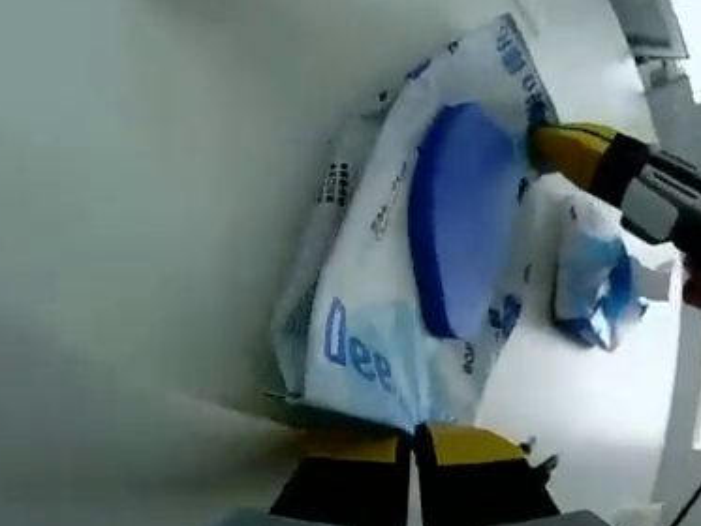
depth to the spot at (314,123) (inches): 5.2
depth to the spot at (164,211) (inches): 4.1
the spot at (188,70) depth (from camera) (inches): 4.1
the spot at (207,397) distance from lens (inches): 4.4
